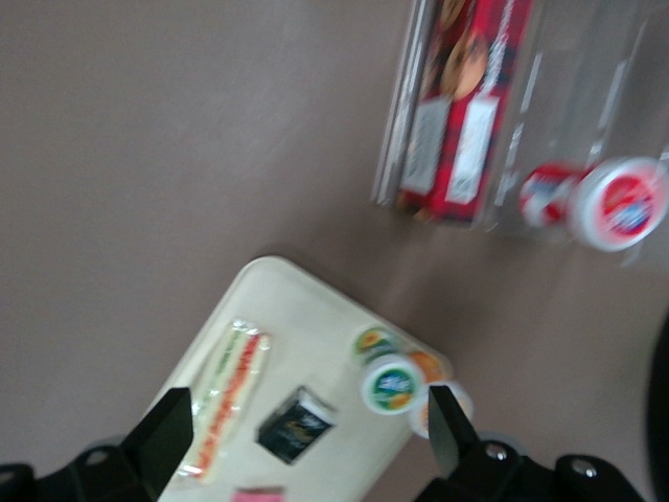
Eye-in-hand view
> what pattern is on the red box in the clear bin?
dark plaid / tartan checks
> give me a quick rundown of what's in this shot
A blurry view from above of a grey-brown surface with a cream tray holding a wrapped sandwich-like item, a small dark packet and some small tubs, a clear bin with a red box and a white-lidded red container, and black gripper fingers at the bottom.
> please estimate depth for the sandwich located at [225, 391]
16.8 inches
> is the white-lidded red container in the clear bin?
yes, it is
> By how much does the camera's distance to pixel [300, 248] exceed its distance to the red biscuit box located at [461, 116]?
4.9 inches
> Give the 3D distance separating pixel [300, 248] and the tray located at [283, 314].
2.9 inches
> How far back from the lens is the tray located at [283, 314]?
16.7 inches
